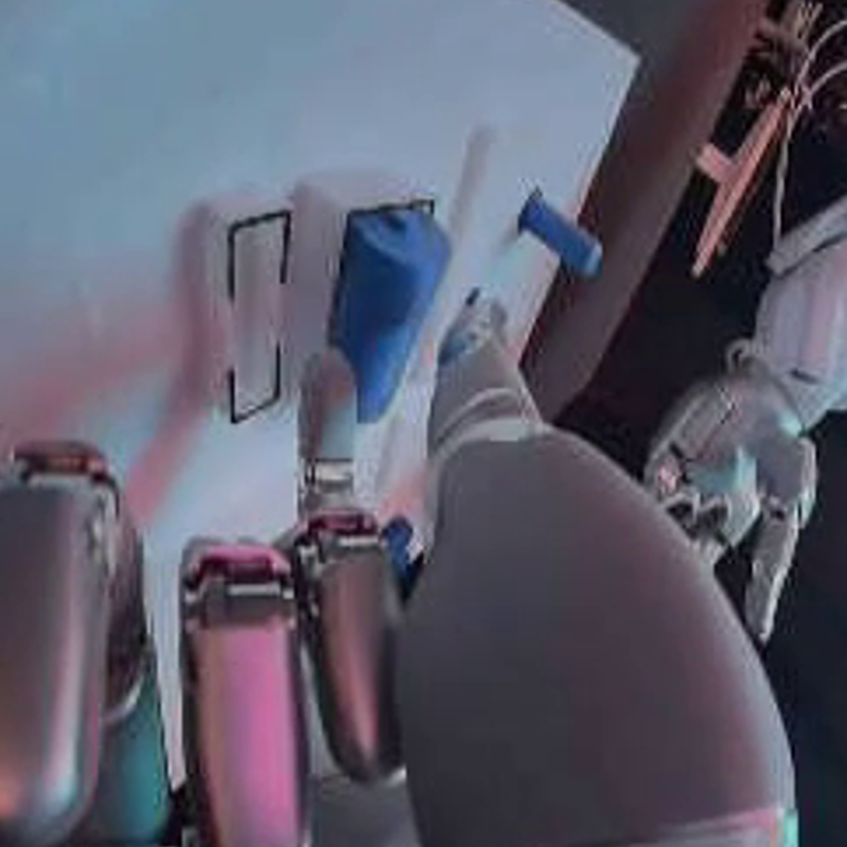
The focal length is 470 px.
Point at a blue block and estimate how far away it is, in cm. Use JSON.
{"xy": [390, 257], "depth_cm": 12.3}
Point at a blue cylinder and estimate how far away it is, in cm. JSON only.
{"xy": [558, 232], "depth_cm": 21.3}
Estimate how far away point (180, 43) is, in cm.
7.5
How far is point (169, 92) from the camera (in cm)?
8.0
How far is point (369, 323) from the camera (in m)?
0.139
